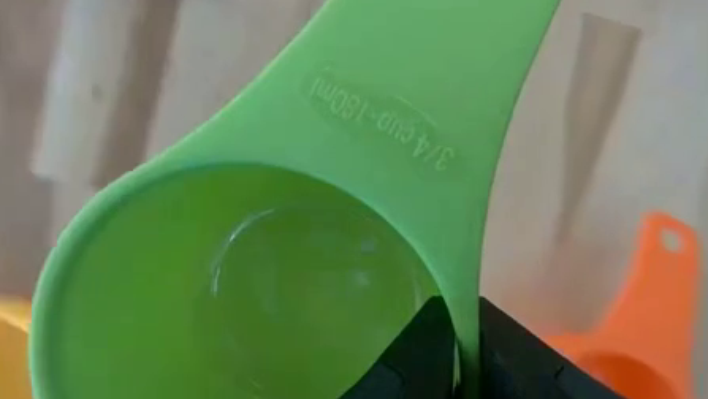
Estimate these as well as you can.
Question: Measure the straight-line distance from the spot at (x=76, y=97) to the spot at (x=700, y=195). (Unit: cm) Number only.
Answer: 29.7

Question: I want to know how far the spot at (x=100, y=395) is from the camera. (Unit: cm) Number only.
Answer: 10.9

Question: Estimate depth: the spot at (x=480, y=330). (Unit: cm) Number only.
Answer: 8.5

Question: Could you estimate how far the spot at (x=76, y=97) is from the camera (cm)? Number only.
Answer: 23.6

